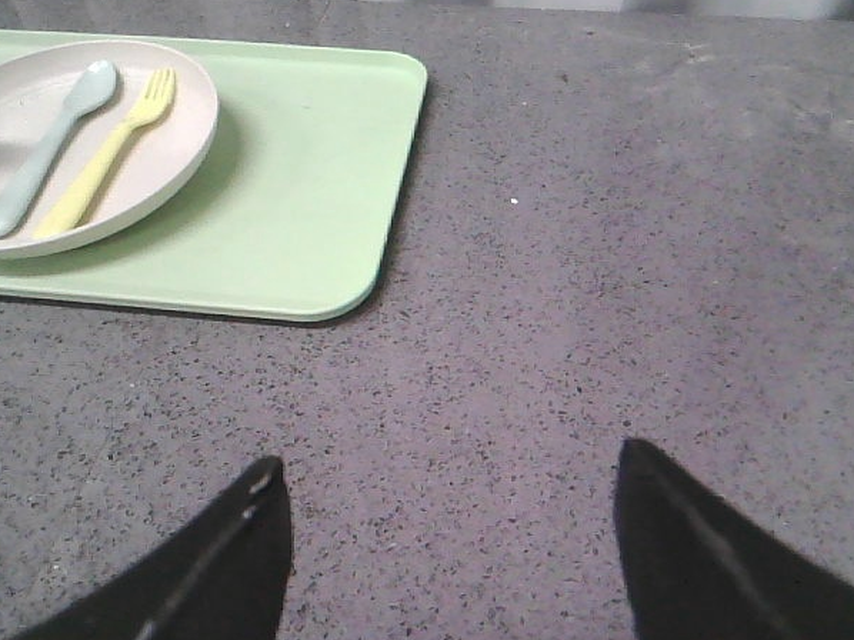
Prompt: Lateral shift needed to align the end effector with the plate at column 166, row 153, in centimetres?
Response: For the plate at column 166, row 153: 18.8 cm left.

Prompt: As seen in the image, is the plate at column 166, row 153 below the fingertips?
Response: No.

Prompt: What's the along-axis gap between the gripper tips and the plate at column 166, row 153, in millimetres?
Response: Around 369 mm to go.

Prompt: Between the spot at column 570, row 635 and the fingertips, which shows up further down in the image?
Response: In the image, the spot at column 570, row 635 appears further down.

